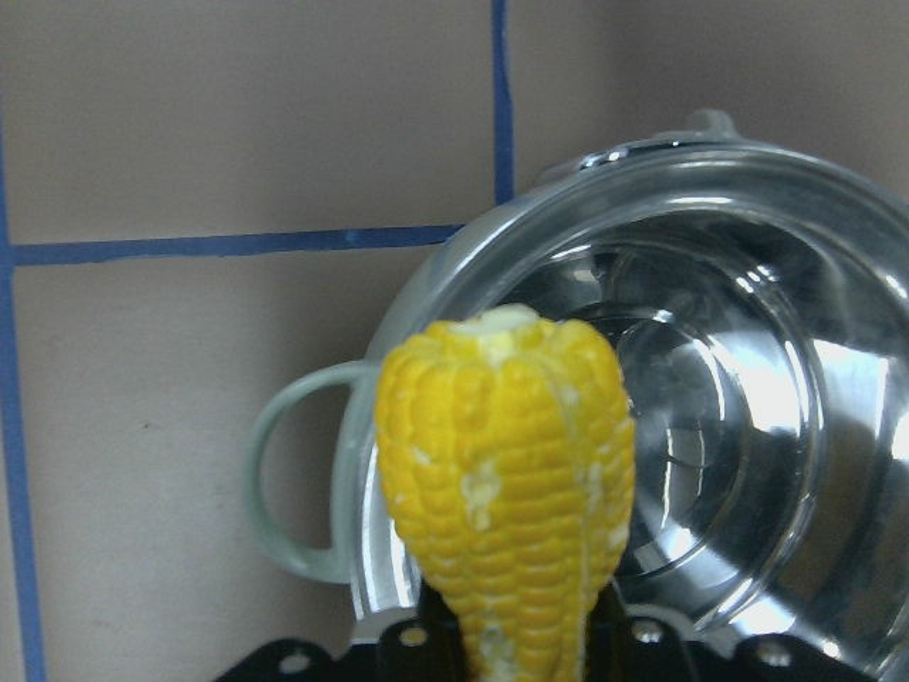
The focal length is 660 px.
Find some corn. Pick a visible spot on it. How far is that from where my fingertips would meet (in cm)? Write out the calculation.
Where the fingertips would meet: pixel (509, 579), depth ≈ 16.0 cm
Corn: pixel (506, 426), depth ≈ 11.1 cm
Ahead = object depth − fingertip depth = 11.1 − 16.0 = -4.9 cm
Right of the fingertips ≈ -0.4 cm
Down from the fingertips ≈ -4.4 cm
Total distance = √(ahead² + right² + down²) = √((-4.9)² + (-0.4)² + (-4.4)²) = 6.6 cm
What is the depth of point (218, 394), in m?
0.319
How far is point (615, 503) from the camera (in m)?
0.123
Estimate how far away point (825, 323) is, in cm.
25.9
